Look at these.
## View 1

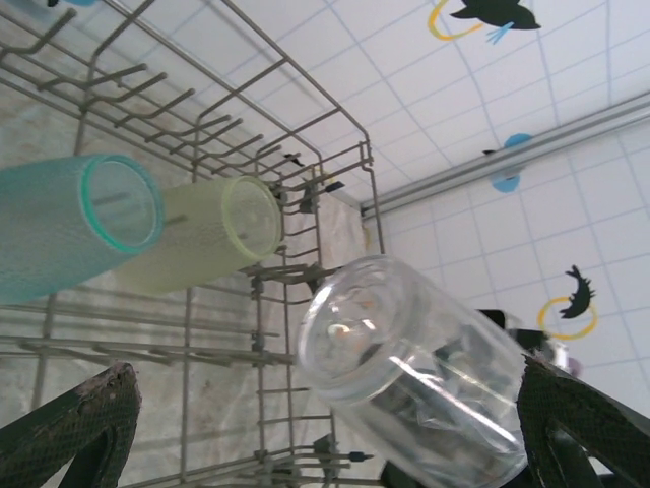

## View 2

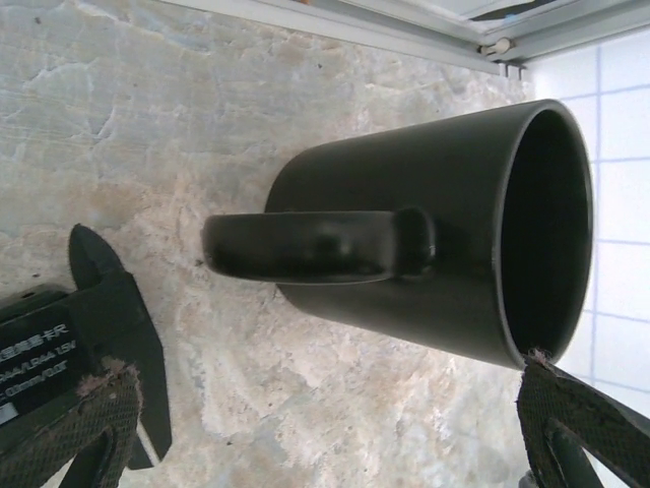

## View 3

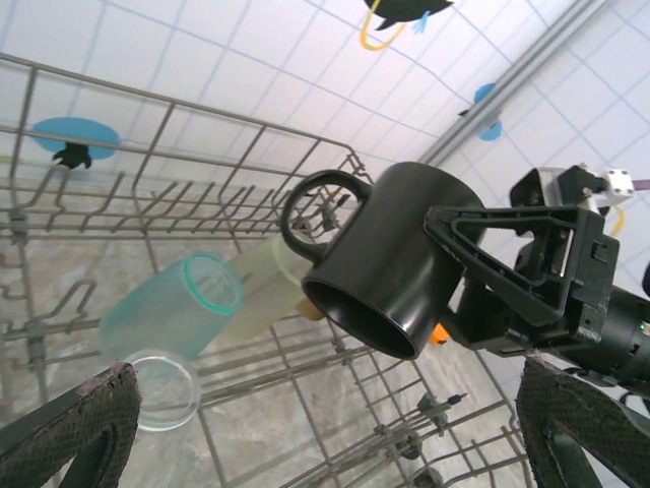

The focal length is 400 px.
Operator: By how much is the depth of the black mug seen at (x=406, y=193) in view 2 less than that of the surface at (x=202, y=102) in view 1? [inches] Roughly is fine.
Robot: 16 inches.
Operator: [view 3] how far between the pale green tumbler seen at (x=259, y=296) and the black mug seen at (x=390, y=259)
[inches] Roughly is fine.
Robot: 6 inches.
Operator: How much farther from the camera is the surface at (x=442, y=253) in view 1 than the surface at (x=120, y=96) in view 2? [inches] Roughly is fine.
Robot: 25 inches.
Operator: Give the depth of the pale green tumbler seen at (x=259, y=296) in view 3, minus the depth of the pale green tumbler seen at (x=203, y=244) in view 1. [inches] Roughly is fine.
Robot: 4 inches.
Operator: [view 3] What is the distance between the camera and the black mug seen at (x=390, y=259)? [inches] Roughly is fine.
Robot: 8 inches.
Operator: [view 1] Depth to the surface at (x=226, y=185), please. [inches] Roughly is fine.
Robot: 10 inches.
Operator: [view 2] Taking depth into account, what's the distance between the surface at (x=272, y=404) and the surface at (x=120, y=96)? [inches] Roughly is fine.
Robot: 5 inches.
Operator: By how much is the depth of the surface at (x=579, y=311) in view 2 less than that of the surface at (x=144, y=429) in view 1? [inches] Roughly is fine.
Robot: 7 inches.
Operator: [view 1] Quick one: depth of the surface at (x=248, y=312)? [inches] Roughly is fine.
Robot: 18 inches.
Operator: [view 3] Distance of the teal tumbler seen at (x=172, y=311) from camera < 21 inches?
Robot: Yes.
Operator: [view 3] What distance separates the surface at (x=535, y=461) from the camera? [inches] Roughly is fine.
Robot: 3 inches.
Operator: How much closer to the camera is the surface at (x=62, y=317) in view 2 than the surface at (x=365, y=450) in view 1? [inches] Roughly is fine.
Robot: 19 inches.
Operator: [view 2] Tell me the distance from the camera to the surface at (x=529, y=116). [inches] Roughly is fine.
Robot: 4 inches.
